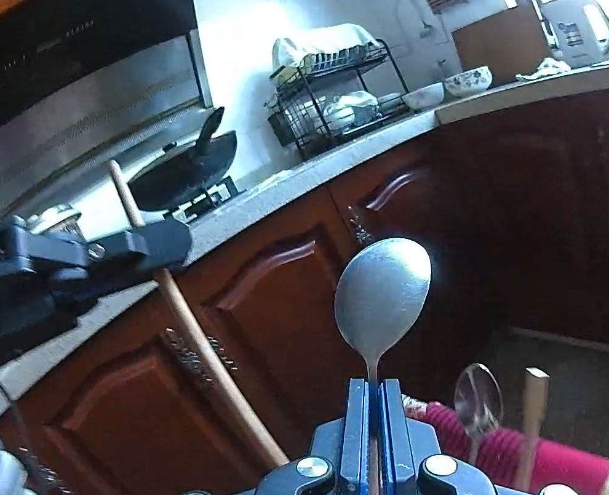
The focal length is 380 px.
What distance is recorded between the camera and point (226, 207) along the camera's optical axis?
72.7cm

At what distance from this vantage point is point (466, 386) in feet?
0.58

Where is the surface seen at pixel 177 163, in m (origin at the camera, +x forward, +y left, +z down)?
(0.793, 0.282, -0.188)

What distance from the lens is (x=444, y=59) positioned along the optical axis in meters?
1.36

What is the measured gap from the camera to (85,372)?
57.5 centimetres

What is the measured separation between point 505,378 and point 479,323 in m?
0.19

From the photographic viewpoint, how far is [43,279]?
96 mm

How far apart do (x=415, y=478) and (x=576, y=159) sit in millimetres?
855

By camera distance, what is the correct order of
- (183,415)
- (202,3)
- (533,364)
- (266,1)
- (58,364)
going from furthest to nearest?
(266,1) → (202,3) → (533,364) → (183,415) → (58,364)

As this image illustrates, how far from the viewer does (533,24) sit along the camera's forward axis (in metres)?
0.97

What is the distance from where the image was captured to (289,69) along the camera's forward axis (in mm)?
1161

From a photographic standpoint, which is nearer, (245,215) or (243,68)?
(245,215)

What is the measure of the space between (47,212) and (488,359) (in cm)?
128.9

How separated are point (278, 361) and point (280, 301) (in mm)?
124

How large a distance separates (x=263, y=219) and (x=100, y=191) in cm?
65.6

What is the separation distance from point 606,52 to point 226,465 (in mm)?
1484

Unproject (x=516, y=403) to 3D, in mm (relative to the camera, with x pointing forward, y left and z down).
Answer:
(849, -569, 417)

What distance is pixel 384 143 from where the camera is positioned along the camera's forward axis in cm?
84.6

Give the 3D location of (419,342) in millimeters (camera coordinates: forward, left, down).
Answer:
(934, -297, 246)

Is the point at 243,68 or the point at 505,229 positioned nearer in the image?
the point at 505,229

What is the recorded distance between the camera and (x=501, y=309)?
1085mm

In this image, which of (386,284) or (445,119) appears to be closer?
(386,284)

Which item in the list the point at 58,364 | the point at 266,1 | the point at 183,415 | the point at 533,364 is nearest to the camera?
the point at 58,364
